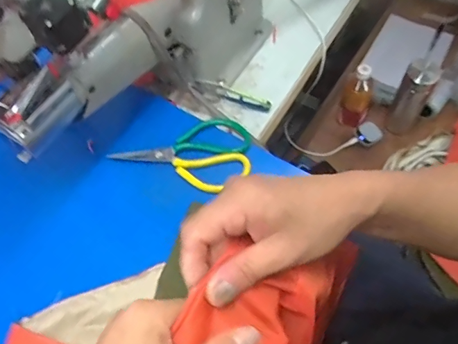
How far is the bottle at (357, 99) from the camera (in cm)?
104.5
